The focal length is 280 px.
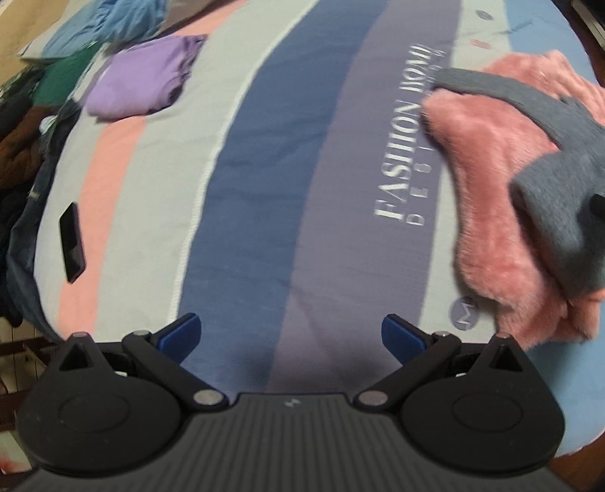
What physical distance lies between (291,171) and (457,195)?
8.24 inches

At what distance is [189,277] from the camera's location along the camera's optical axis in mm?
371

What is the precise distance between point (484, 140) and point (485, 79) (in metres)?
0.131

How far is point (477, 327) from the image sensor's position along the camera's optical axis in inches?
10.40

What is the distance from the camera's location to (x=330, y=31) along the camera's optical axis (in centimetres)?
38.4

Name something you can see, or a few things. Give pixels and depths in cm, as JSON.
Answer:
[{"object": "folded purple garment", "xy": [143, 76], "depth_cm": 41.2}, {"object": "striped bedspread", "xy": [264, 189], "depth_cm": 35.9}]

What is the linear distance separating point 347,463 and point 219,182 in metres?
0.380

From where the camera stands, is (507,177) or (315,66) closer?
(507,177)

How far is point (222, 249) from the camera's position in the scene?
0.363 metres

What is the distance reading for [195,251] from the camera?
1.228 feet

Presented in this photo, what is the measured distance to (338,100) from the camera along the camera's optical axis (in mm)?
354

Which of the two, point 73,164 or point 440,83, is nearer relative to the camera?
point 440,83

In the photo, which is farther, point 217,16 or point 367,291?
point 217,16

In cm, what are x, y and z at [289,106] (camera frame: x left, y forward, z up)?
(0.3, 37.2, 20.4)

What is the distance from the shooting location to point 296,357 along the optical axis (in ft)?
1.040

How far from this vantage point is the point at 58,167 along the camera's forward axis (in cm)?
50.8

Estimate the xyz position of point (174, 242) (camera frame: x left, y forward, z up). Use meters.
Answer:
(0.170, 0.386, 0.008)

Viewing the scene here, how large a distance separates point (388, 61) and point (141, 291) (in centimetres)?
52.1
